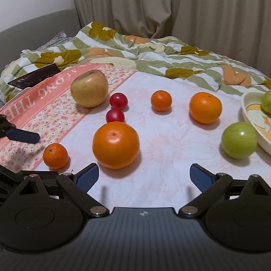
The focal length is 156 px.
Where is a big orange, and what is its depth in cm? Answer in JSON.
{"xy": [116, 145], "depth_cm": 16.5}
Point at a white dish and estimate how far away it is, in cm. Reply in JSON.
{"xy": [269, 141], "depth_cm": 17.7}
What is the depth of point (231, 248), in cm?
3.3
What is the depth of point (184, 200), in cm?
16.3
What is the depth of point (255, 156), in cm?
20.2
